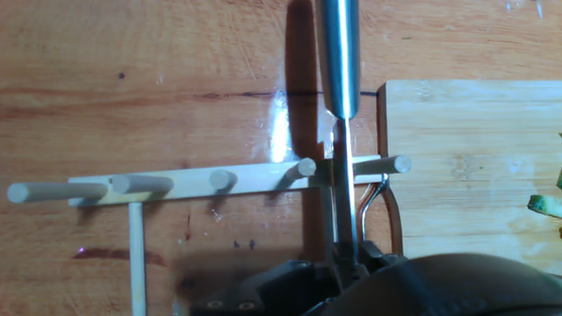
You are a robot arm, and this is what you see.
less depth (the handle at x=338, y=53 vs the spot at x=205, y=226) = the handle at x=338, y=53
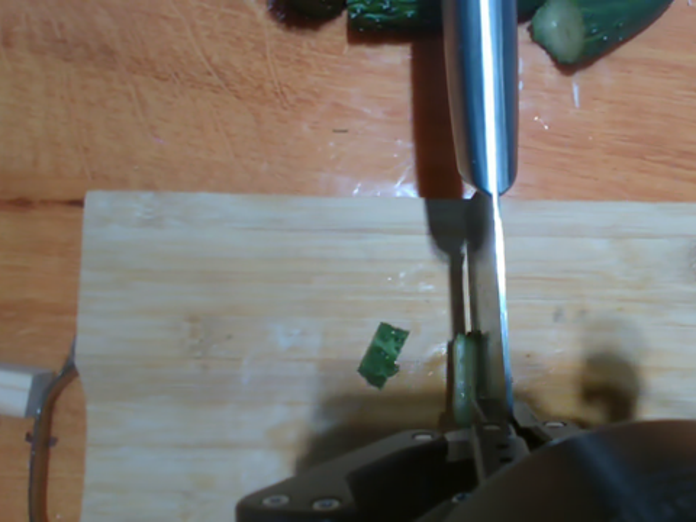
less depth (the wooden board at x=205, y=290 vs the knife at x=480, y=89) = the knife
